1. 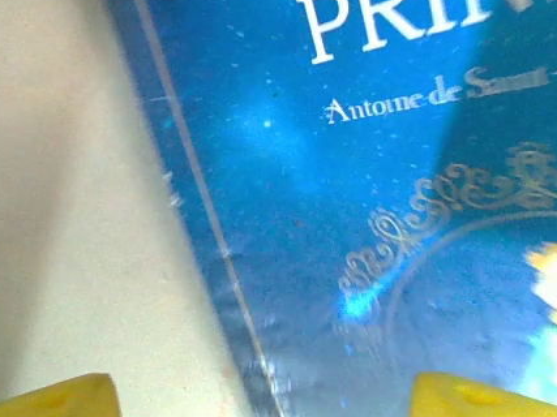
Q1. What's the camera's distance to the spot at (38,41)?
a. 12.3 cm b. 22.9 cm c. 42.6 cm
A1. a.

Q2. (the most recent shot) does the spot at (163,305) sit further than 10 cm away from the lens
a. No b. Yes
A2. b.

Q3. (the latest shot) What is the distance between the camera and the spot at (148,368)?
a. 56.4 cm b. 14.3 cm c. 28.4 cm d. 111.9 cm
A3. b.

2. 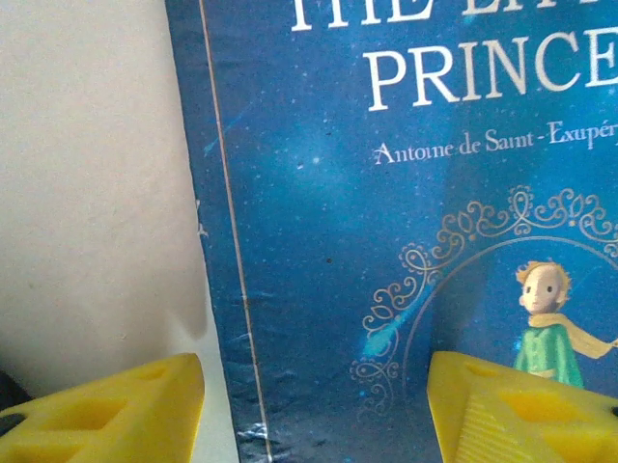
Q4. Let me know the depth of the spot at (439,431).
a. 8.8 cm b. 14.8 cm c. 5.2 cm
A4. a.

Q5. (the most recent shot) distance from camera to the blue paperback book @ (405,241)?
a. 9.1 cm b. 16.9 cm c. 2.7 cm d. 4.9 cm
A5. a.

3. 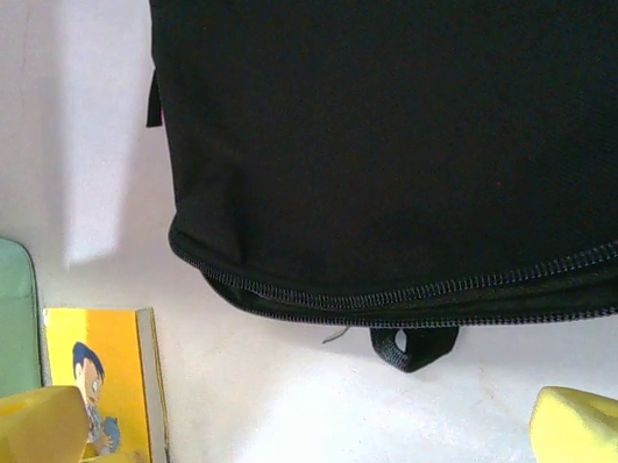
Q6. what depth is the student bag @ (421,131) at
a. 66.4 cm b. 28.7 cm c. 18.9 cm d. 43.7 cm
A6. c.

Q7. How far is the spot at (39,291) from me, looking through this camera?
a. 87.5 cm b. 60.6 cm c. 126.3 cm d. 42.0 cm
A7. d.

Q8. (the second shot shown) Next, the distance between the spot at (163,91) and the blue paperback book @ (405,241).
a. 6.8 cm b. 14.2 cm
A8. a.

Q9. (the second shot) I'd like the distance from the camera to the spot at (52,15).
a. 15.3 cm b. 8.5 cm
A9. b.

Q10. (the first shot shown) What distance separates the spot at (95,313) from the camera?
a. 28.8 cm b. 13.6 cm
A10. b.

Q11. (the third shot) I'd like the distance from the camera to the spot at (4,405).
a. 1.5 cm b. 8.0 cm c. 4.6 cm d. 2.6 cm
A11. b.

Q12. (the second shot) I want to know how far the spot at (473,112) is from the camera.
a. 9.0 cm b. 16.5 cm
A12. a.

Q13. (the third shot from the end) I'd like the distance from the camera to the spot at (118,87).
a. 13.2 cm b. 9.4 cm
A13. a.

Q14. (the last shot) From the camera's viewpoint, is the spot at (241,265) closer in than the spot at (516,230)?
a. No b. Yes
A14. a.

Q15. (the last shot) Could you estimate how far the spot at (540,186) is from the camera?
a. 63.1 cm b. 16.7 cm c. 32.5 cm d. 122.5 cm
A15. b.

